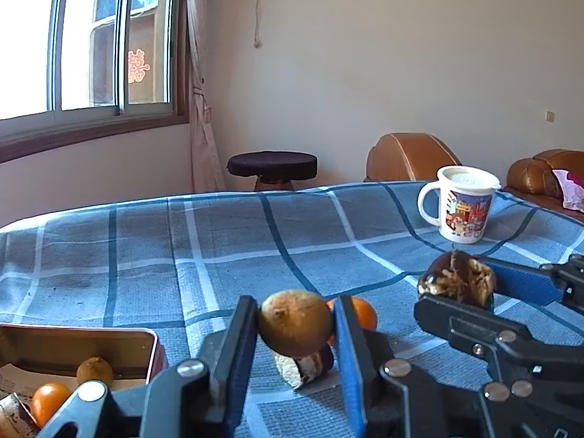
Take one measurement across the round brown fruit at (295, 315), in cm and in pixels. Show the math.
True size ≈ 2.4 cm
Edge pixels: (295, 289), (295, 357)
Apparent size = 357 − 289 = 68 px
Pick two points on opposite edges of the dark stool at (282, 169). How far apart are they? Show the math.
True size ≈ 56.8 cm
Edge pixels: (229, 171), (316, 168)
Apparent size = √((316 − 229)² + (171 − 168)²) = 87 px
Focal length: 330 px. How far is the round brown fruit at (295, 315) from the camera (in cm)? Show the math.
Distance = focal length × true size / apparent size = 330 × 2.4 / 68 = 11.6 cm
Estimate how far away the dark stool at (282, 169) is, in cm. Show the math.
Distance = focal length × true size / apparent size = 330 × 56.8 / 87 = 215.4 cm
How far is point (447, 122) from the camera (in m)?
2.311
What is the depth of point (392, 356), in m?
0.087
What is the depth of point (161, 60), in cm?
200.5
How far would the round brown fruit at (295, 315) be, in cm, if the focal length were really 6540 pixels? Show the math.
Distance = focal length × true size / apparent size = 6540 × 2.4 / 68 = 230.8 cm
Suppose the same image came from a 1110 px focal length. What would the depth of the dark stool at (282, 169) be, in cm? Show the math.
Distance = focal length × true size / apparent size = 1110 × 56.8 / 87 = 724.7 cm
